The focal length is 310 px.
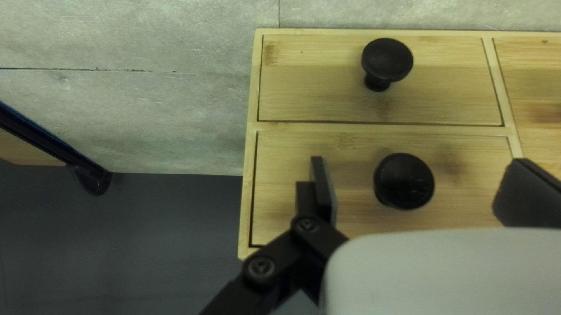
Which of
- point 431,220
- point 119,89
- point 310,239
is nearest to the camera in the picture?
point 310,239

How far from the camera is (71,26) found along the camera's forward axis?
0.777ft

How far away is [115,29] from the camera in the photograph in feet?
0.782

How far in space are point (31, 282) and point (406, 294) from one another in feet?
2.252

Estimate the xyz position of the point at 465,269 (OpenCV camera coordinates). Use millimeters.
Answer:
(41, 25, 70)

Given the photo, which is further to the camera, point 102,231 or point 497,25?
point 102,231

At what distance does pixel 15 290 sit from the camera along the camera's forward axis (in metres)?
0.538

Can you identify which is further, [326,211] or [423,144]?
[423,144]

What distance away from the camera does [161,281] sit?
541mm

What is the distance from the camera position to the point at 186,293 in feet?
1.754

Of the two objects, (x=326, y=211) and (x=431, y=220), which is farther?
(x=431, y=220)

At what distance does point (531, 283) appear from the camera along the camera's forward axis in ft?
0.217

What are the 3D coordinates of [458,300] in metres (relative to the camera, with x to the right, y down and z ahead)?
(0.036, 0.029, 0.063)

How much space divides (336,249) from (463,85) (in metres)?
0.177

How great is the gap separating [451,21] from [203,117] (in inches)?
10.24

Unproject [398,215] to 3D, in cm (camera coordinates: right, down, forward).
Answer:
(6.5, 3.1, 17.3)

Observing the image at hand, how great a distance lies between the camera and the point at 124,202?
0.579 metres

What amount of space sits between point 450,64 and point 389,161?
101mm

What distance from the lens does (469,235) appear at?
0.079 metres

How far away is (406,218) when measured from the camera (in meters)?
0.172

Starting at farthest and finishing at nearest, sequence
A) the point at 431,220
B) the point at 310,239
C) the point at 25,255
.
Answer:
the point at 25,255 > the point at 431,220 > the point at 310,239

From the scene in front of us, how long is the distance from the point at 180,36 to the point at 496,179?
23.7 cm

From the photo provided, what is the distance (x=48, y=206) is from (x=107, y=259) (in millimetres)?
154
